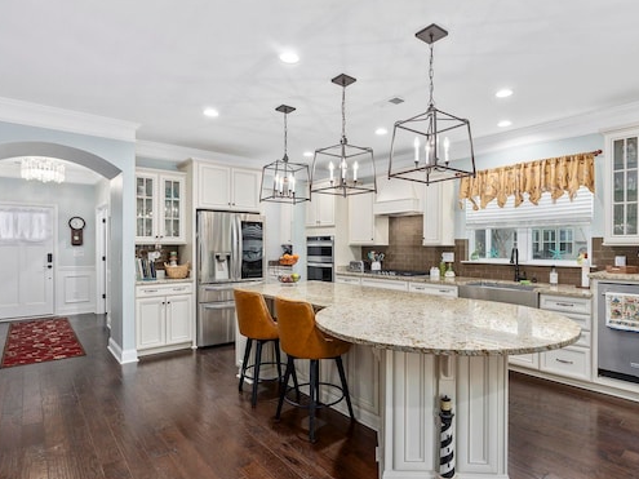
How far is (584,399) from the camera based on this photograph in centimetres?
322

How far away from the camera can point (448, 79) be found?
3122 millimetres

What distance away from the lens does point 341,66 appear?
2.94 metres

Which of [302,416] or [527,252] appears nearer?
[302,416]

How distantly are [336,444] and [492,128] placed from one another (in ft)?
11.8

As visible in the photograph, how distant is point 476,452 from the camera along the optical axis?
6.66 ft

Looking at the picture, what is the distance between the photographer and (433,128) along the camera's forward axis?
2.10 m

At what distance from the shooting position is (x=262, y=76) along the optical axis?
124 inches

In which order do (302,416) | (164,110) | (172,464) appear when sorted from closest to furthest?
(172,464), (302,416), (164,110)

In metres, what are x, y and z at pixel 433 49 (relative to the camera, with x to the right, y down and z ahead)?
(0.76, -1.27, 2.67)

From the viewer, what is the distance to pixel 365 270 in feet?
20.2

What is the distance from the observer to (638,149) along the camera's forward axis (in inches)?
132

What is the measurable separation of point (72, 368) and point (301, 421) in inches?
112

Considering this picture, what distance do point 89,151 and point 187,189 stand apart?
50.7 inches

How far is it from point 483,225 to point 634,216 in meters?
1.57

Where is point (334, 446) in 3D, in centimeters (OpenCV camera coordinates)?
(10, 133, 256)

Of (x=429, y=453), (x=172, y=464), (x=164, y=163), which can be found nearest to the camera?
(x=429, y=453)

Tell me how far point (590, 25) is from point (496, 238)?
2801mm

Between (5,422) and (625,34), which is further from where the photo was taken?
(5,422)

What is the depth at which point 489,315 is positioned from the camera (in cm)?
224

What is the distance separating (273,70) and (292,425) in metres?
2.61

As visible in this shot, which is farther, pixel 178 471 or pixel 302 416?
pixel 302 416

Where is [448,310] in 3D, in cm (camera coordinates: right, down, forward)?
(81, 44, 244)
